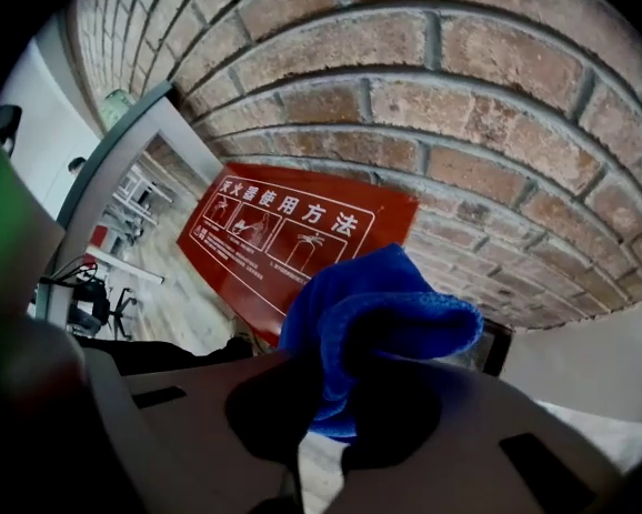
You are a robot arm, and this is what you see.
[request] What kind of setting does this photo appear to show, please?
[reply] It appears to be an indoor room, such as an office or workspace, with a pale floor.
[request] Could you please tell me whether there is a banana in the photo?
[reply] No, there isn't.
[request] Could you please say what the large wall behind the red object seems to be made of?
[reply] It seems to be made of bricks with grey mortar between them.
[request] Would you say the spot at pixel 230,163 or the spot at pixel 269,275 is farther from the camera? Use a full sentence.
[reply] Between the spot at pixel 230,163 and the spot at pixel 269,275, the one lying at greater depth is the spot at pixel 230,163.
